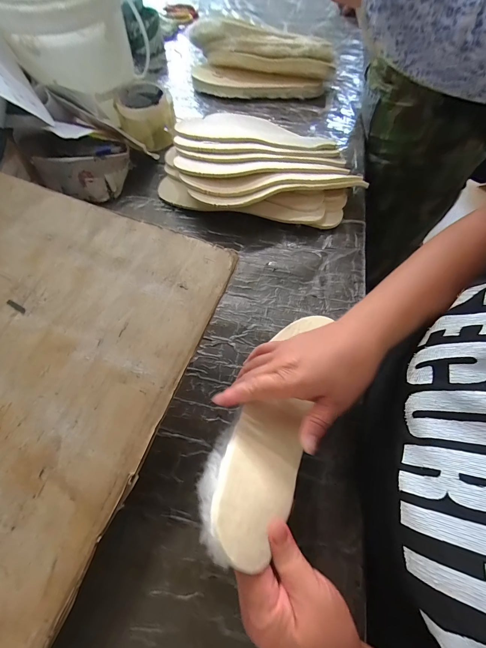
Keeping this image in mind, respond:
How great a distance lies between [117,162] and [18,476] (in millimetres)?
445

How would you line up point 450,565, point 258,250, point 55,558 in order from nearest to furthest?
point 450,565
point 55,558
point 258,250

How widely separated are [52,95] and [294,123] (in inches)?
16.48

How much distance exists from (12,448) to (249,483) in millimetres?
213

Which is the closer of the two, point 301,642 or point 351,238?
point 301,642

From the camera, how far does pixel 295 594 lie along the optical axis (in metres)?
0.215

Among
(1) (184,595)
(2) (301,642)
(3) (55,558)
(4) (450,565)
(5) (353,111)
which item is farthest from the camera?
(5) (353,111)

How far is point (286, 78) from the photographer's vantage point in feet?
1.982

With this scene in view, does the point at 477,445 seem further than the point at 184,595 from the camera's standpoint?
No

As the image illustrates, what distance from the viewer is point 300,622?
8.10 inches

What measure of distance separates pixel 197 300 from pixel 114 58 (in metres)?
0.501

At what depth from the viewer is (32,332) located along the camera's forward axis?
1.003 feet

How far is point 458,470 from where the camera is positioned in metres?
0.195

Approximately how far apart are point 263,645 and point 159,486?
0.163 m

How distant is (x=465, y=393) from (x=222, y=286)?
0.721 feet

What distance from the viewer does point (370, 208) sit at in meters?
0.578

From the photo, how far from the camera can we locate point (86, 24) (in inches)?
17.05

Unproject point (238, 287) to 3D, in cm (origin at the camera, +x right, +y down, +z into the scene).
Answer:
(-0.6, -5.4, 43.7)

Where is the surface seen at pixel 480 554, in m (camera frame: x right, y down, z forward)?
(0.135, 0.131, 0.170)

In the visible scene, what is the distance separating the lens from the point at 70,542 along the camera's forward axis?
238mm

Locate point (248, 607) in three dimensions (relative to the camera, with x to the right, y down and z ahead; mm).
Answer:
(4, 204, 216)

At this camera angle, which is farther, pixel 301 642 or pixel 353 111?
pixel 353 111

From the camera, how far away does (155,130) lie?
534 millimetres
